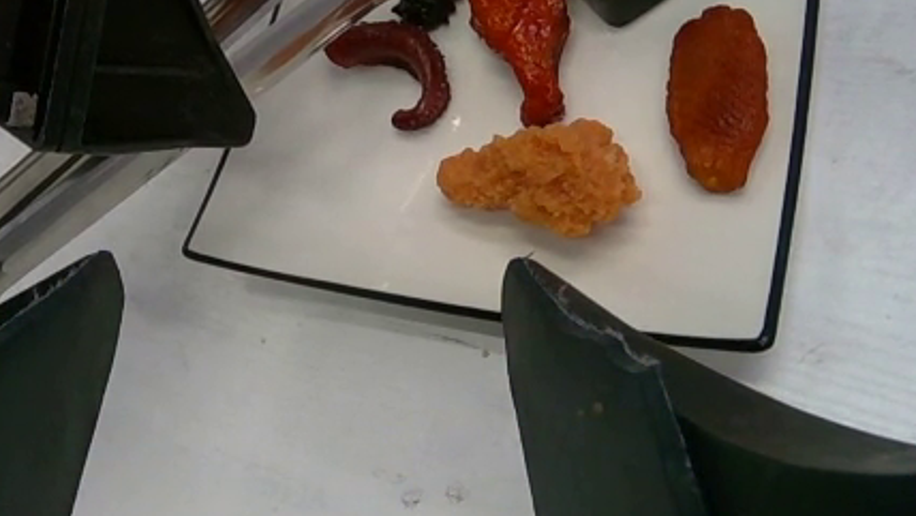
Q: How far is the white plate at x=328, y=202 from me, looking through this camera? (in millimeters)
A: 334 mm
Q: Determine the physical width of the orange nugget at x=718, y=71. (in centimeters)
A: 3.1 cm
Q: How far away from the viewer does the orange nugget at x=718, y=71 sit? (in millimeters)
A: 275 mm
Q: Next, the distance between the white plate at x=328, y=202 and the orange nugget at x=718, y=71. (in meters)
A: 0.149 m
